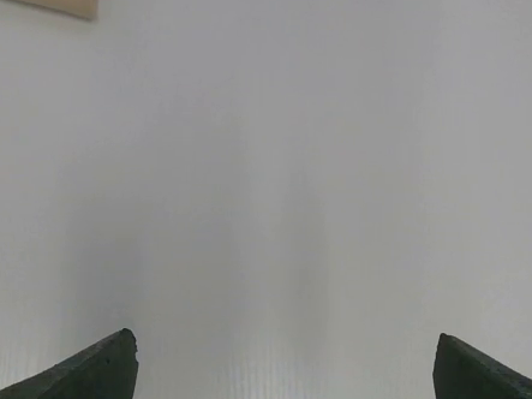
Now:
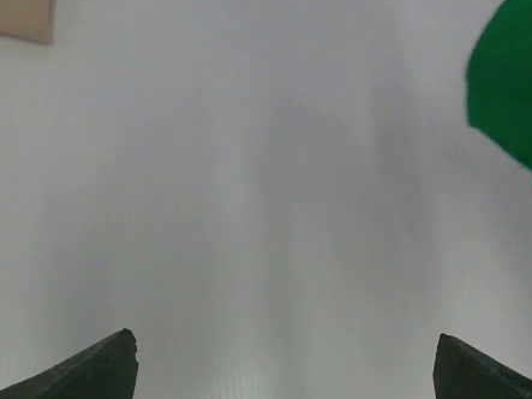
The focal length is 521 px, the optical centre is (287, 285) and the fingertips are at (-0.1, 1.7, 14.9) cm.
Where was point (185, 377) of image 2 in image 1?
[211, 368]
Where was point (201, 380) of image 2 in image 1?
[227, 371]
